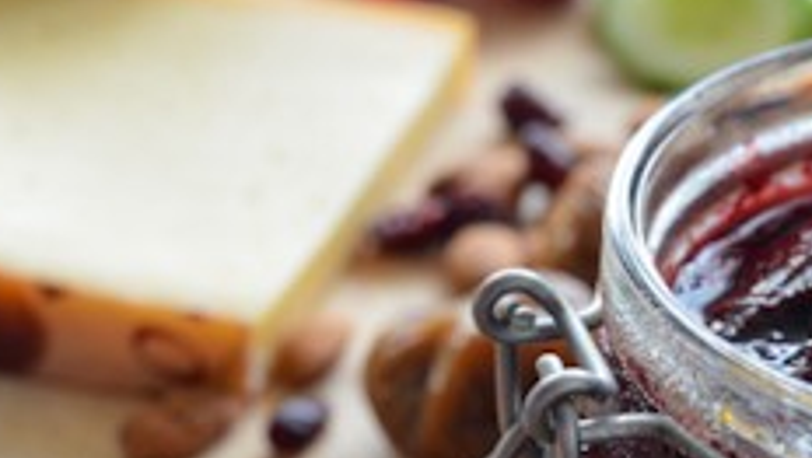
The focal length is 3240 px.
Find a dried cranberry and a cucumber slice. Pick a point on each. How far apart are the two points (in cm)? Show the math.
Dried cranberry: pixel (428, 222), depth ≈ 52.9 cm
Cucumber slice: pixel (691, 1), depth ≈ 57.8 cm
Offset across the image ≈ 6.3 cm
Depth offset = 57.8 − 52.9 = 4.9 cm
Total distance = √(offset across the image² + depth offset²) = √(6.3² + 4.9²) = 8.0 cm
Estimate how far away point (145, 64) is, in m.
0.566
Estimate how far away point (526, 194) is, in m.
0.540
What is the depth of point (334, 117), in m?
0.554
